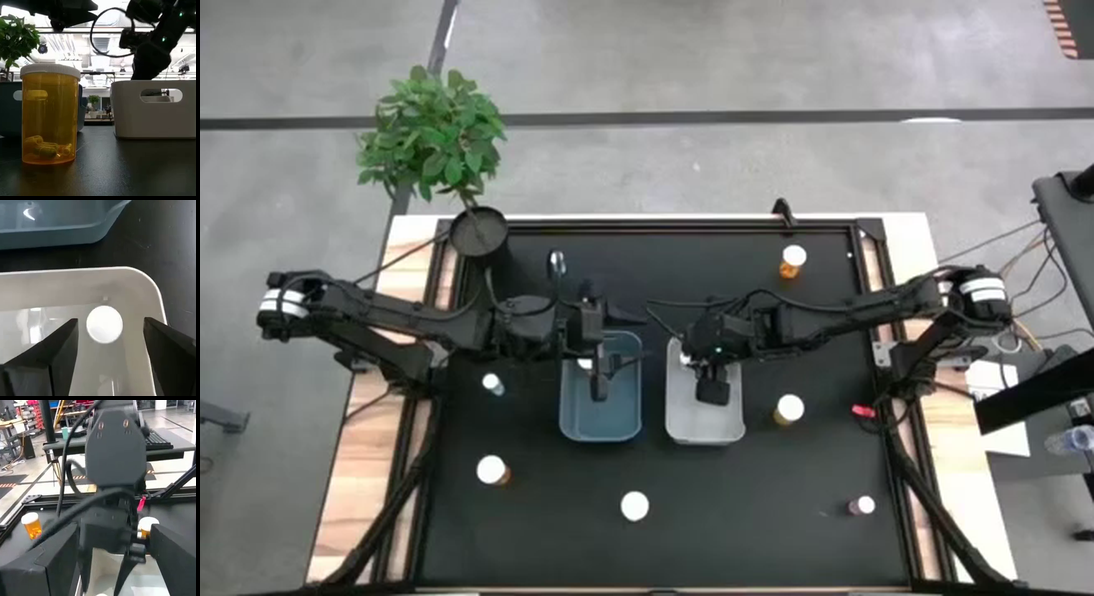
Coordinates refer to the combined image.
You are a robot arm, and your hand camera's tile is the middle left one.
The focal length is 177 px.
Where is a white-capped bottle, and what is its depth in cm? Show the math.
Location: (104, 325)
Edges: (104, 305), (104, 343)
Size in the image = 343 − 305 = 38 px
Real size ≈ 2.6 cm
Depth = focal length × real size / size in the image = 177 × 2.6 / 38 = 12.1 cm
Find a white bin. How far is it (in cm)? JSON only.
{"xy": [139, 281], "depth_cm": 12.7}
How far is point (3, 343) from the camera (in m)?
0.170
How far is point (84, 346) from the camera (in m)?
0.180
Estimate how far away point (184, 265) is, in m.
0.224
